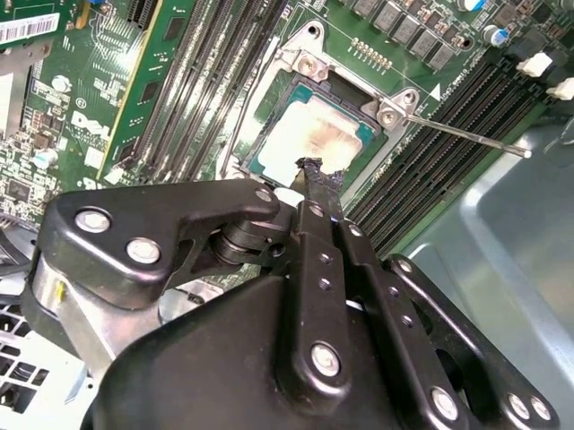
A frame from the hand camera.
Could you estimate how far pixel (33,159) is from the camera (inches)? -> about 7.3 inches
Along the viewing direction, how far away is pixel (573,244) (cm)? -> about 14.0 centimeters
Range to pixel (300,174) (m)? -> about 0.168 meters
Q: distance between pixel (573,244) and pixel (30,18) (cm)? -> about 21.4 centimeters
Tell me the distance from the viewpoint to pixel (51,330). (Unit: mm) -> about 77 millimeters
